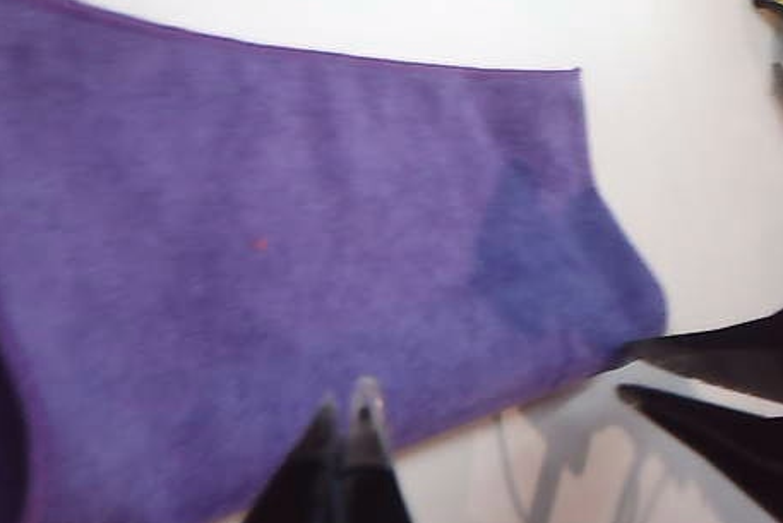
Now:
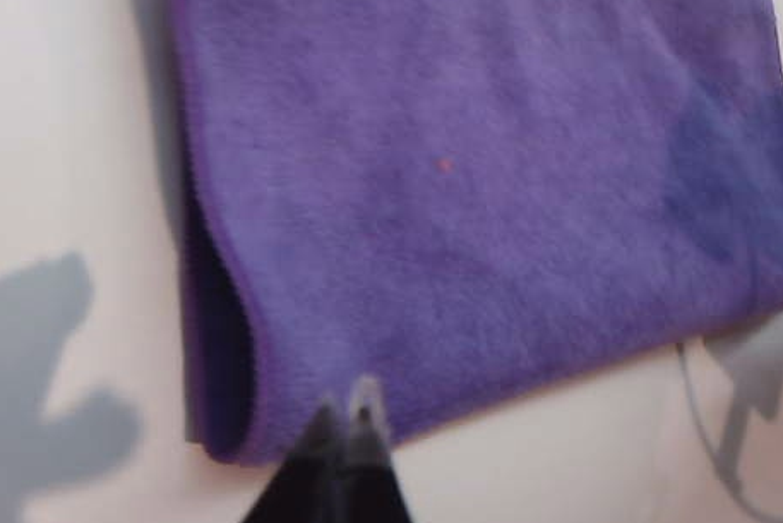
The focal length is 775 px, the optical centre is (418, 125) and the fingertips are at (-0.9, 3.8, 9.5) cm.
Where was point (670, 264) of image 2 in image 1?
[472, 336]
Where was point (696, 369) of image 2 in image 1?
[512, 437]
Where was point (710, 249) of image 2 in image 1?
[510, 319]
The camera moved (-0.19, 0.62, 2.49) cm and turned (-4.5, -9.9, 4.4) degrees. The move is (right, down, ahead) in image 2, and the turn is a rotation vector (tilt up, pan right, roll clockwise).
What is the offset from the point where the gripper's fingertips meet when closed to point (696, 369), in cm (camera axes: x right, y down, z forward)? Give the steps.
In image 1: (512, 437)
Lens distortion: small, but there's too little parallax to triangulate reliably
Depth by eye ≈ 32.2 cm
Right of the camera ≈ 11.4 cm
Down from the camera ≈ 10.1 cm
Offset = (right, down, depth) - fingertips = (11.4, 10.1, 32.2) - (-0.9, 3.8, 9.5) = (12.3, 6.3, 22.7) cm
Is that point where the fingertips would close? no
